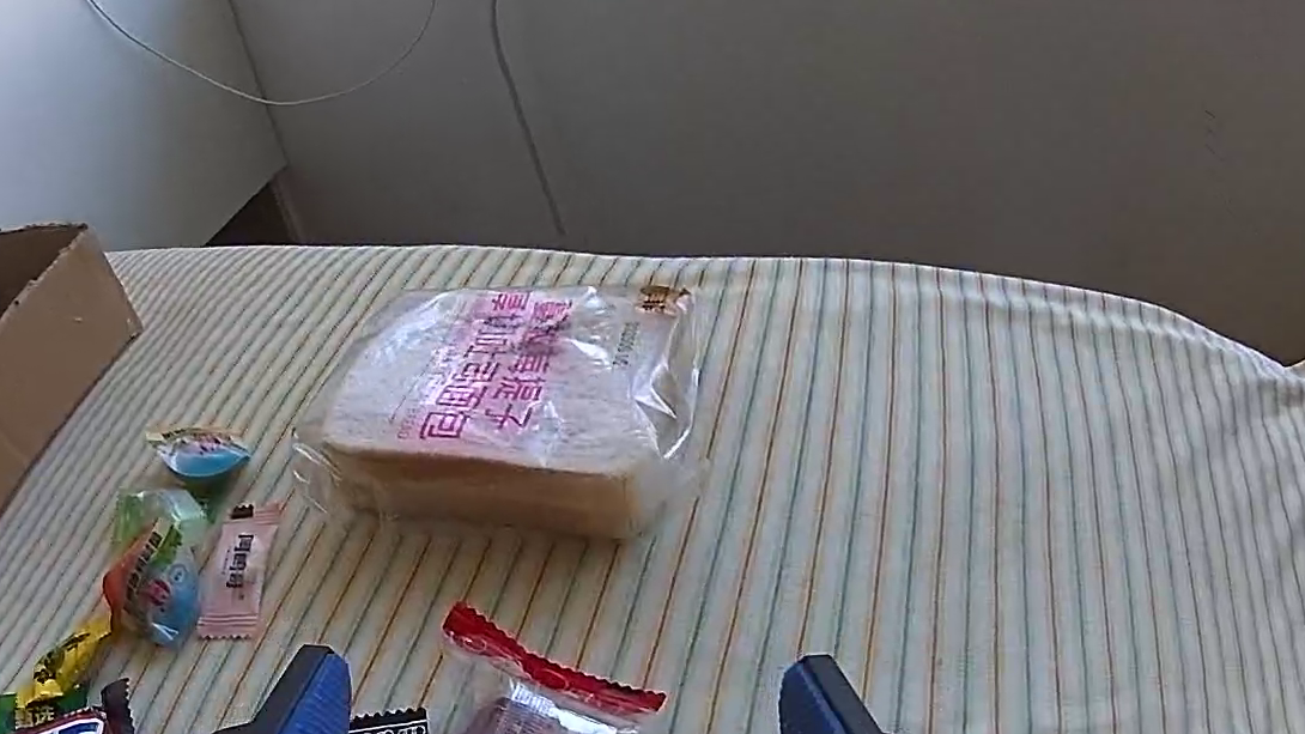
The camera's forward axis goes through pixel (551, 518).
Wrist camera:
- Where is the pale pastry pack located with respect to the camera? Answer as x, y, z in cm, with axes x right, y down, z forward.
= (-0.4, -1.6, 19.5)
